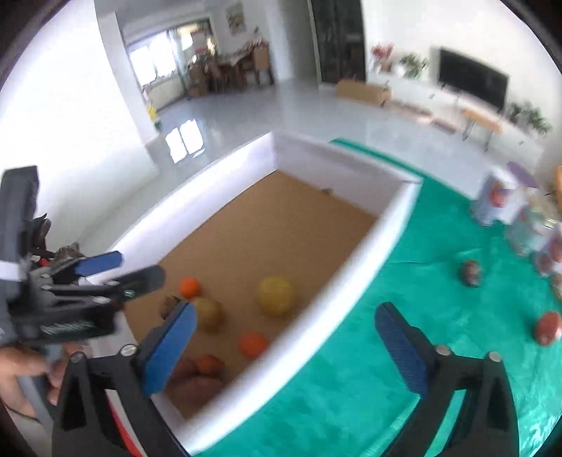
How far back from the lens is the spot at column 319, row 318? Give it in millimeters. ~167 millimeters
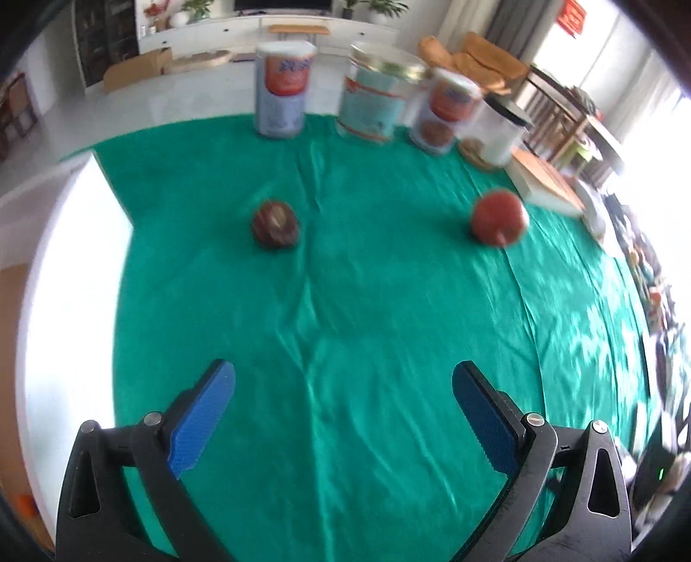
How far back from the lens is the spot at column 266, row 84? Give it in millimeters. ~219 millimeters
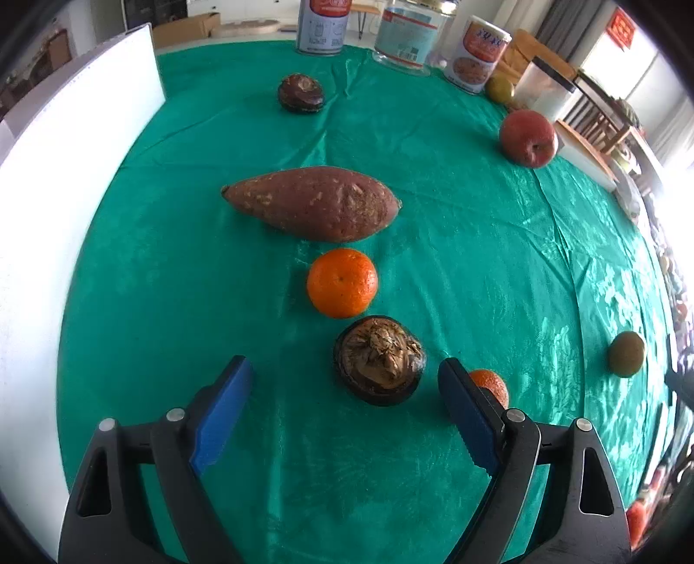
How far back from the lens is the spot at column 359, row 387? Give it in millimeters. ~109 millimeters
